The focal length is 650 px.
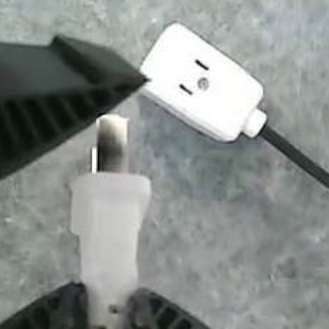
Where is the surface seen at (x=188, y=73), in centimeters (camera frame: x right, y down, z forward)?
(1.0, -3.9, 28.3)

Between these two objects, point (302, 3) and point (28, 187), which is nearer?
point (28, 187)

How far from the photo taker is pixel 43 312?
0.125m

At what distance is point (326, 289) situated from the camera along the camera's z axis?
0.297 meters

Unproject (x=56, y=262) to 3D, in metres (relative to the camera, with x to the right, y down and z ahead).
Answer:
(-0.047, 0.043, 0.280)

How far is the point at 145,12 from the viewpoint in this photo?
299 millimetres

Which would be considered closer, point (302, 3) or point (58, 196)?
point (58, 196)

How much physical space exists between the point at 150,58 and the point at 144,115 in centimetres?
2.6

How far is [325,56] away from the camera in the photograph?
31.0 centimetres

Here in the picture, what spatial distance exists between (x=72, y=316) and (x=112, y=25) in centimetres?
19.5

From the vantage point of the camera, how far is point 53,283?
0.917ft

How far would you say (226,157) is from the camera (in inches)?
11.70

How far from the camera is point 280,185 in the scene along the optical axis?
29.9cm

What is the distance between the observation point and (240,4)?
0.306 metres

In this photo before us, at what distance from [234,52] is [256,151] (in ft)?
0.153

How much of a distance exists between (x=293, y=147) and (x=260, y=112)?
23mm

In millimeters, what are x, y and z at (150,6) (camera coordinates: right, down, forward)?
(-7, -71, 299)

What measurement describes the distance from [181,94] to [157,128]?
0.84 inches

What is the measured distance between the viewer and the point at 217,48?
302 millimetres

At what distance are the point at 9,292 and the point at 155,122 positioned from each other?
0.325ft
